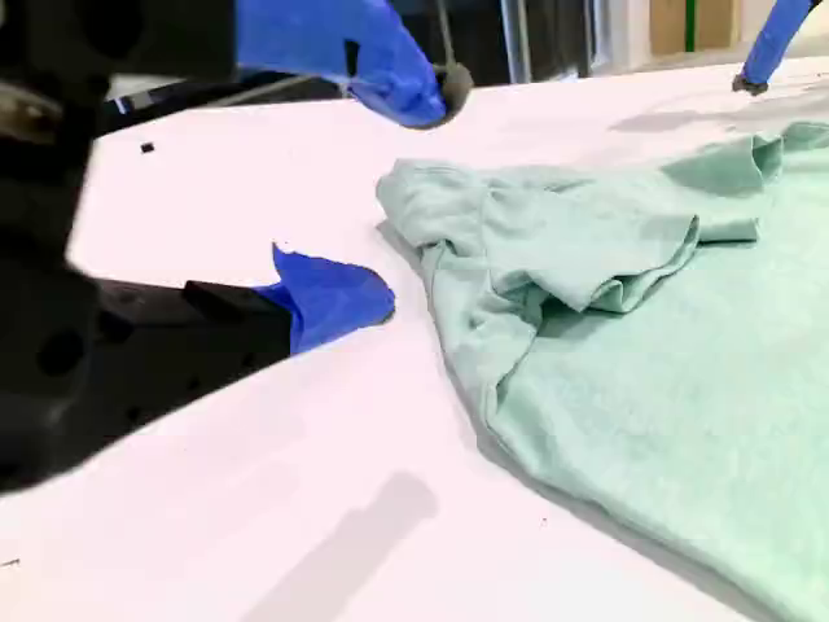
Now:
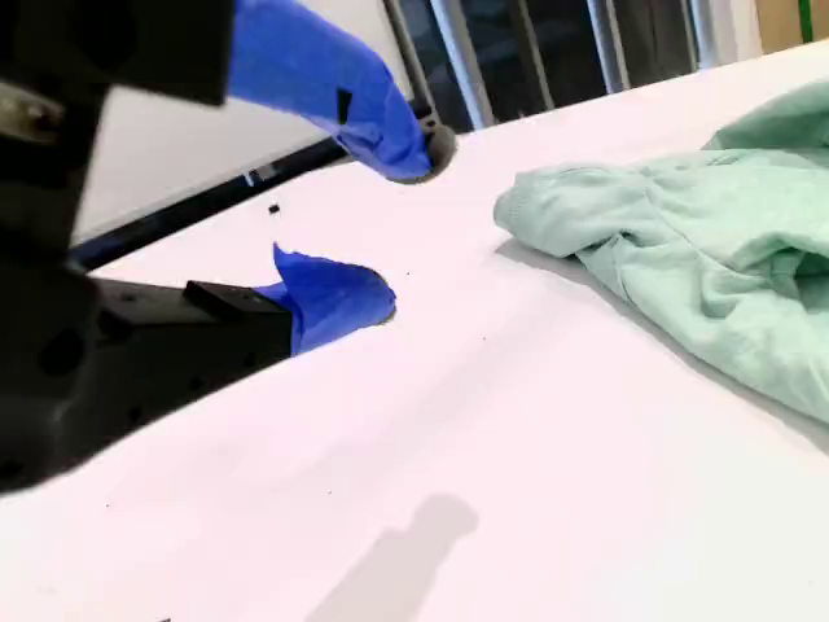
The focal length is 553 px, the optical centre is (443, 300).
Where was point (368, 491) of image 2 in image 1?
[222, 448]
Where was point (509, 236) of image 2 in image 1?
[385, 216]
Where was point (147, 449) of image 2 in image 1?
out of view
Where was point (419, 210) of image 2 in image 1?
[301, 174]
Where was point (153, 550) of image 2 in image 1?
out of view
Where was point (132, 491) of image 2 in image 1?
out of view
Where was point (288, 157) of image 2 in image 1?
[159, 88]
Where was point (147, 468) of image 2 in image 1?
out of view
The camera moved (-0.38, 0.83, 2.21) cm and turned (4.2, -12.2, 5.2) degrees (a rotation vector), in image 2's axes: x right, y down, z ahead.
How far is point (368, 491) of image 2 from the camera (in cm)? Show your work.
Match in image 1: (222, 448)
Lens distortion: too large to triangulate
Estimated depth ~ 13.6 cm
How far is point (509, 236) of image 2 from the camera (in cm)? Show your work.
Match in image 1: (385, 216)
Lens distortion: too large to triangulate
Estimated depth ~ 28.4 cm
